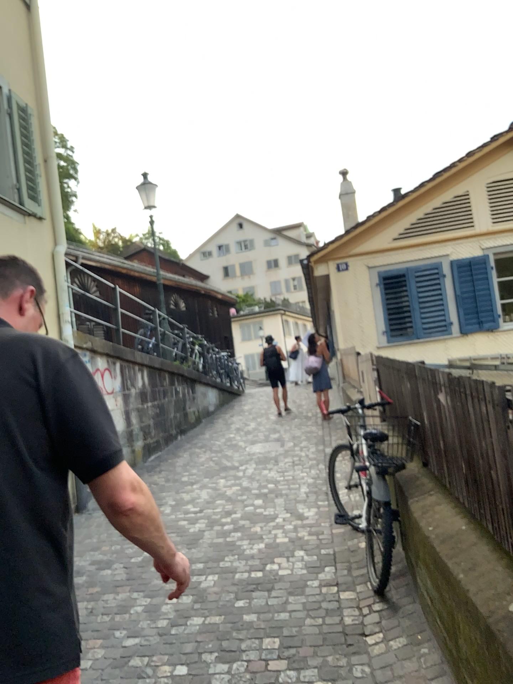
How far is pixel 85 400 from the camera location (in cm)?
110

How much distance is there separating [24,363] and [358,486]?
3650 mm

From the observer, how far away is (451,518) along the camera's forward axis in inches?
101

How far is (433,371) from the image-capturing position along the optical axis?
2.71 metres

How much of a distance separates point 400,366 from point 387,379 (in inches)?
15.2

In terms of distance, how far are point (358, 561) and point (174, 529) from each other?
173 cm

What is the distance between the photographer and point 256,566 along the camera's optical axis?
12.8 ft

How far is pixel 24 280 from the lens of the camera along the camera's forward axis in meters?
1.33

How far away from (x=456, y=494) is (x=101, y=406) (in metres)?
1.86

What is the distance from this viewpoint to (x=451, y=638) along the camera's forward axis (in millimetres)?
2293

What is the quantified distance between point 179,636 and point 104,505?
2283 millimetres

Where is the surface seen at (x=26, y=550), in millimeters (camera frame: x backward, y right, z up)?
(-1030, -413, -376)

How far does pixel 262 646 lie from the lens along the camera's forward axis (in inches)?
113

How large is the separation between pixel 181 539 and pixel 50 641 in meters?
3.70

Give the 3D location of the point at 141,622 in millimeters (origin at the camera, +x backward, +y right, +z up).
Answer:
(-3273, -659, -1605)

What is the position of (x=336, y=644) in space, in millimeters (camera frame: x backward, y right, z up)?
(-2816, 387, -1486)

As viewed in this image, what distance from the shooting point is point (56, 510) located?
3.59 ft

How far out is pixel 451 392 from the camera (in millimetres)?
2361
